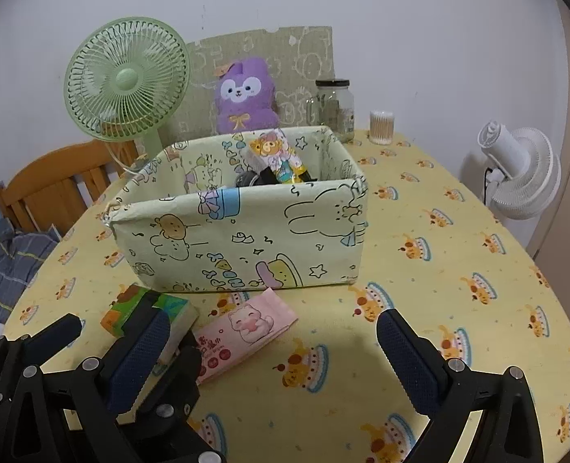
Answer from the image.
- the tissue pack at 127,308 z-depth: 168mm
- the spot at 111,249 z-depth: 275mm
- the cotton-swab tub at 381,126 z-depth: 474mm
